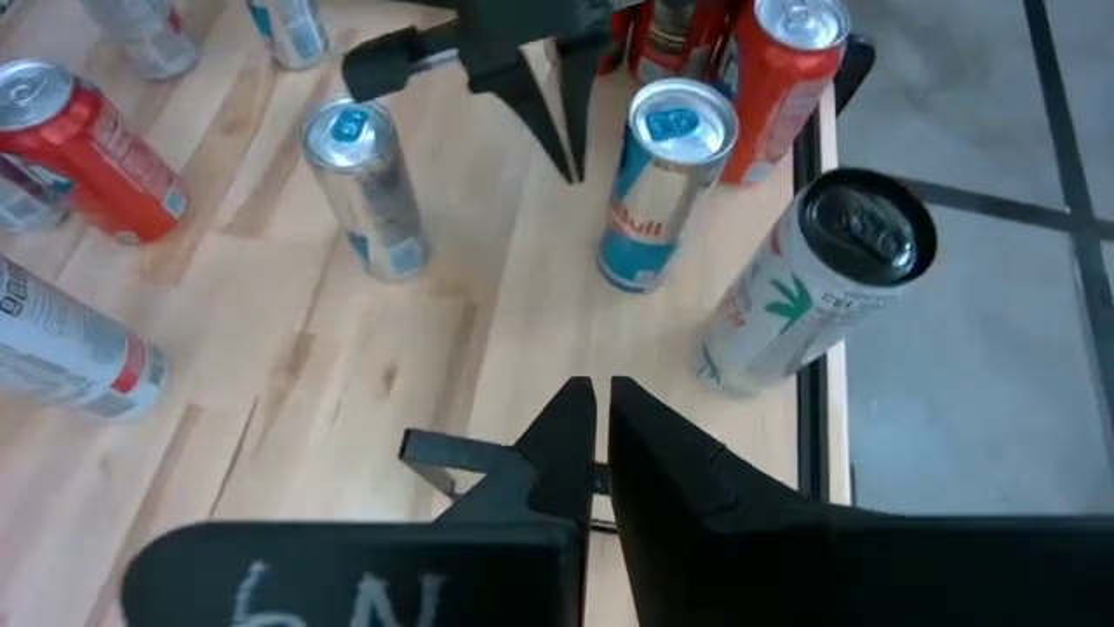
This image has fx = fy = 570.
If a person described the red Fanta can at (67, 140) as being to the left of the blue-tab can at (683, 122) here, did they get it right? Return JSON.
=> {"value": "yes"}
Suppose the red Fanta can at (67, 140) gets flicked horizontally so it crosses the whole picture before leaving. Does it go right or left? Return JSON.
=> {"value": "right"}
